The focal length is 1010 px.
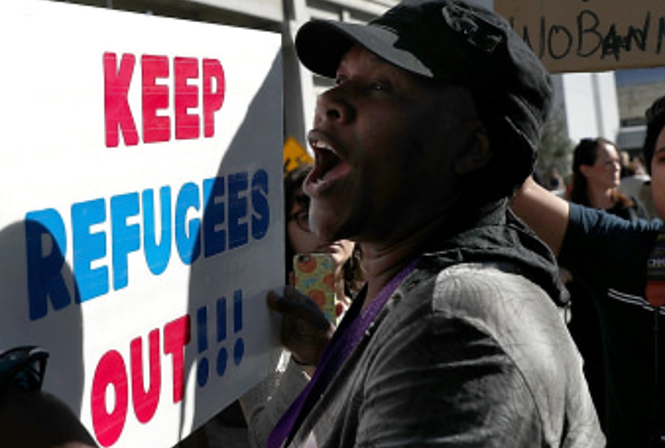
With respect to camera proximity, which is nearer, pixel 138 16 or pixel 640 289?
pixel 138 16

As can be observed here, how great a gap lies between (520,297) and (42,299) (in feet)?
2.22

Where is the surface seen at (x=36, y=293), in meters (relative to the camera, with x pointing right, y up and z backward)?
(-0.43, -0.10, -1.44)

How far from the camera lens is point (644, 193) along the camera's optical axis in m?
8.45

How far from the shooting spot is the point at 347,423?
1.24 metres

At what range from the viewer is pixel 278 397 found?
3073 mm

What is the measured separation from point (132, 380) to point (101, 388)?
0.12 metres

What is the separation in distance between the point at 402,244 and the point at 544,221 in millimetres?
1362

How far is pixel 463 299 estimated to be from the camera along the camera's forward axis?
3.97 feet

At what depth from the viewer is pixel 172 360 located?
1.94m

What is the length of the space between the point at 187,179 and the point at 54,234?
0.55m

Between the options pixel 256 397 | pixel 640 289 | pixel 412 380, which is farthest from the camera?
pixel 256 397

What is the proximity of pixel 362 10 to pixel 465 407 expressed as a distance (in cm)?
3341

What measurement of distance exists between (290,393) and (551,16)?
1.41 m

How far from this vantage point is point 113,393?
170cm

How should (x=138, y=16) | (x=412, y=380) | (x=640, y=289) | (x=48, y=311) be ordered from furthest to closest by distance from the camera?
(x=640, y=289) → (x=138, y=16) → (x=48, y=311) → (x=412, y=380)

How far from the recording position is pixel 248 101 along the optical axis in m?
2.36

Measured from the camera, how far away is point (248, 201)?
2384 mm

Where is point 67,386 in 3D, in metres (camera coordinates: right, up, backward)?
(-0.40, -0.25, -1.53)

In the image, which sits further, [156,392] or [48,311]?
[156,392]

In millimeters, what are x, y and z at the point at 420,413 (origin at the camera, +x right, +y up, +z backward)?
(90, -202, -1143)

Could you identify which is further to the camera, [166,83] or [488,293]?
[166,83]

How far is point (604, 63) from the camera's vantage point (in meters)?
3.13
